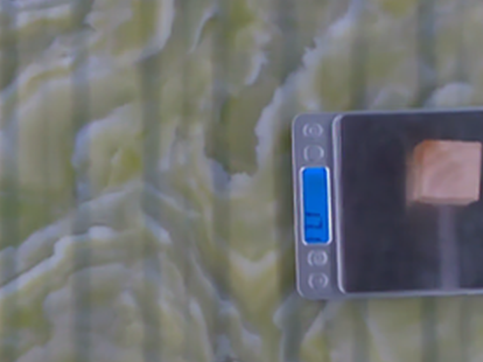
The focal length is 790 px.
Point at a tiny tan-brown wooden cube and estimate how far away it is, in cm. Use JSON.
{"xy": [445, 163], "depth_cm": 41.3}
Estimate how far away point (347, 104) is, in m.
0.459
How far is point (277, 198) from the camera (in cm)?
45.7
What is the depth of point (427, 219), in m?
0.444
